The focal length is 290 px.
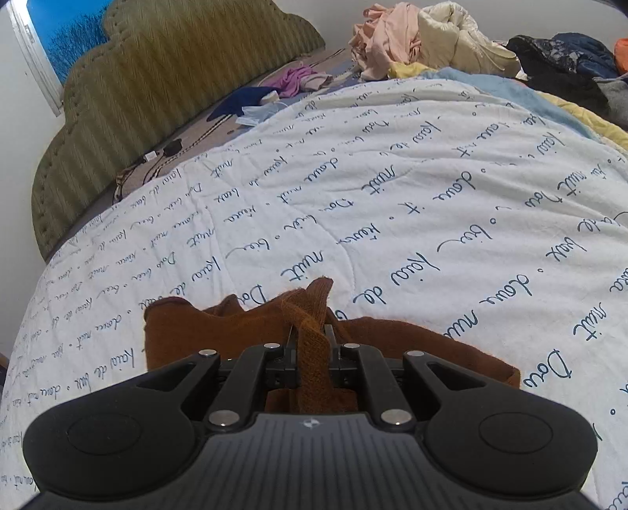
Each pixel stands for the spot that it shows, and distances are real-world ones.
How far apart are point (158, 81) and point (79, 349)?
3.809 feet

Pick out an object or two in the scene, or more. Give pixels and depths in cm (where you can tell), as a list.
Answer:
- quilt (392, 188): 30.3 cm
- headboard (156, 79): 95.1 cm
- brown knit sweater (412, 345)

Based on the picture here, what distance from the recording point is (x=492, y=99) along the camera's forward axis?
332 millimetres

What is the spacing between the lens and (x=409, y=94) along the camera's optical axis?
1.378ft

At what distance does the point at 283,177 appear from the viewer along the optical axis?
0.393 metres

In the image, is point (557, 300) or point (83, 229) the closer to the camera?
point (557, 300)

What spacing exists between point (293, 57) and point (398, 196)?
176.6 centimetres

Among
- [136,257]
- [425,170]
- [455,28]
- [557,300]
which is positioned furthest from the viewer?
[455,28]

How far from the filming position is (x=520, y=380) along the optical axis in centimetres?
14.5

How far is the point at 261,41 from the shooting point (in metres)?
1.323

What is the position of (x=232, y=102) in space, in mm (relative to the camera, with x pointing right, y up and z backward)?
(-277, 572, -925)

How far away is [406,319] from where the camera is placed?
20.7 cm

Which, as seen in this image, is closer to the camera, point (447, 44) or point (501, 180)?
point (501, 180)

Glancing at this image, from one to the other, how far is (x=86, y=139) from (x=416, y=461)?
49.11 inches

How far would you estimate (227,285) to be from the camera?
29.3 cm

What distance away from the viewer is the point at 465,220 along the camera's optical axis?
0.798 feet

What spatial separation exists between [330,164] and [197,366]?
32.7cm

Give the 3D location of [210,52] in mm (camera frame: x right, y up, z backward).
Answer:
(-482, 1015, -1109)
